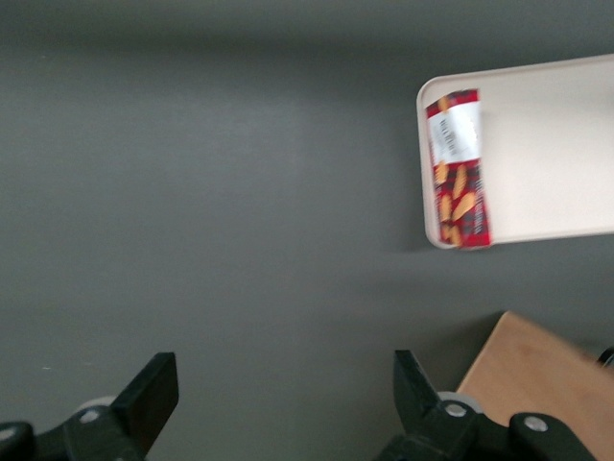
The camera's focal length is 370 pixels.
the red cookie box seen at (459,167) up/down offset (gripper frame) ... up 8.6 cm
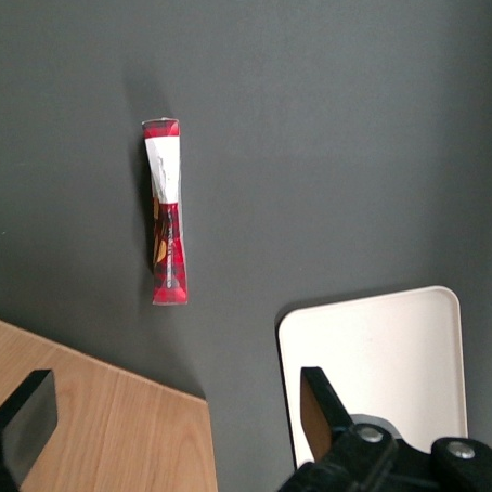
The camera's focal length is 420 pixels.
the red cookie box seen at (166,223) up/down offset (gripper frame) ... up 1.6 cm
